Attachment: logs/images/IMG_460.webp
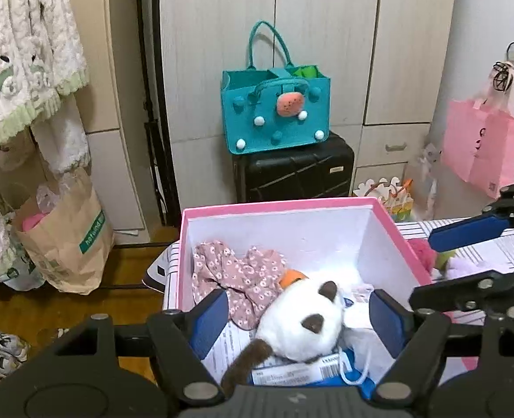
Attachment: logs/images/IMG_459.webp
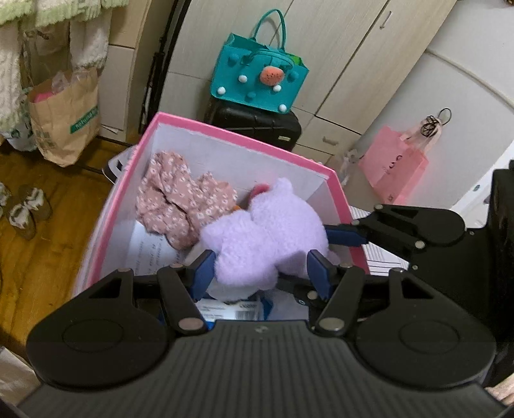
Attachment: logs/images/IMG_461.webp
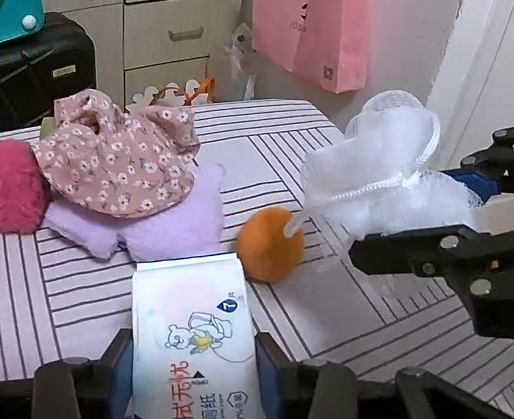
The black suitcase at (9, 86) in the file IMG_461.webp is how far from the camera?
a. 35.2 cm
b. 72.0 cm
b. 72.0 cm
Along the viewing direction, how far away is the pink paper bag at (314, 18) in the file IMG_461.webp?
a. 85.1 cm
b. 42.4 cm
a. 85.1 cm
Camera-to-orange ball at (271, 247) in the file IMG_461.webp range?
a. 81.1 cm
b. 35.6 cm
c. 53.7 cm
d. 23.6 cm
d. 23.6 cm
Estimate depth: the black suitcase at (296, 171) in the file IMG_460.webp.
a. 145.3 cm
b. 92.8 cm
b. 92.8 cm
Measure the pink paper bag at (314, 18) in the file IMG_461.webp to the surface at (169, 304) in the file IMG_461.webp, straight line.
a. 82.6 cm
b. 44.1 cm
a. 82.6 cm
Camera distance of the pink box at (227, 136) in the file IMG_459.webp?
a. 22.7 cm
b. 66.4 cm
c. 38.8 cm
a. 22.7 cm
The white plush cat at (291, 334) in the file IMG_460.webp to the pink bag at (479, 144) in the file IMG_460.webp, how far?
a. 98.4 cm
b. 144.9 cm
a. 98.4 cm
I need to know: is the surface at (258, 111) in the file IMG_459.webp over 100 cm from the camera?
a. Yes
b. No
b. No
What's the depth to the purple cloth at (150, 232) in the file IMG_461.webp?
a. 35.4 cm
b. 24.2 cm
b. 24.2 cm
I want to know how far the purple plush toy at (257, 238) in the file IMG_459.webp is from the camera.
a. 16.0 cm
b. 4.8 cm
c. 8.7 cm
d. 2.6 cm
a. 16.0 cm
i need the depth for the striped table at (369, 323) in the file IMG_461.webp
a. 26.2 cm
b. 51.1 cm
a. 26.2 cm
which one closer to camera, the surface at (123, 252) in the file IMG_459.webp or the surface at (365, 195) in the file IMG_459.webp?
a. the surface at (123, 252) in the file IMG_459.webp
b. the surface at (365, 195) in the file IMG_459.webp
a. the surface at (123, 252) in the file IMG_459.webp
